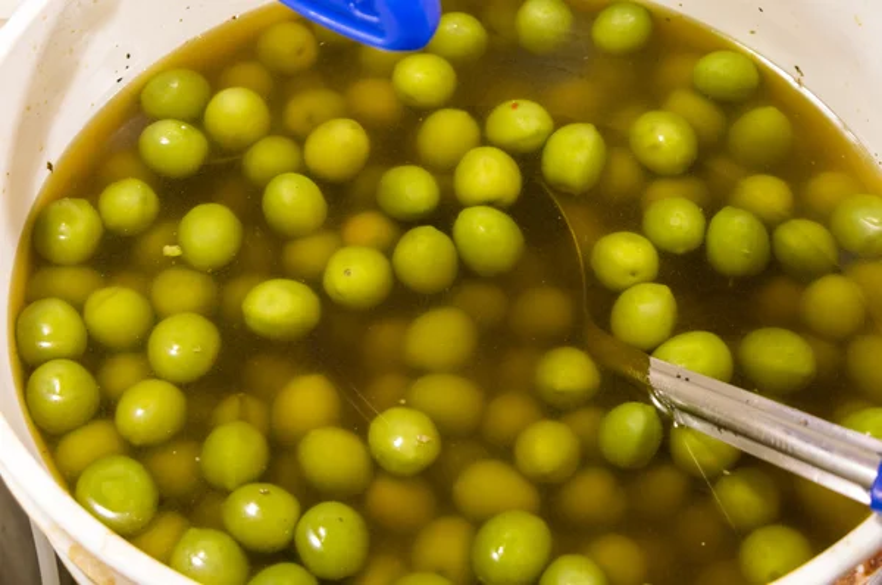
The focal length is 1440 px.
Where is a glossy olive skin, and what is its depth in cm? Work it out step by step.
Pixel: (332, 541)
Opposite edges: (321, 503), (343, 578)
Size in pixels = √((343 - 321)² + (578 - 503)²) = 78 px
Actual size ≈ 2.1 cm
Depth = focal length × actual size / size in pixels = 1440 × 2.1 / 78 = 38.8 cm
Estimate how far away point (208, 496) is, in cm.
39.9
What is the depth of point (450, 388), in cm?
41.5
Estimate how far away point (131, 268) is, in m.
0.438
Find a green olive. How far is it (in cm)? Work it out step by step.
Pixel: (118, 494)
Opposite edges: (85, 468), (152, 519)
Size in pixels = √((152 - 85)² + (519 - 468)²) = 84 px
Actual size ≈ 2.2 cm
Depth = focal length × actual size / size in pixels = 1440 × 2.2 / 84 = 37.7 cm
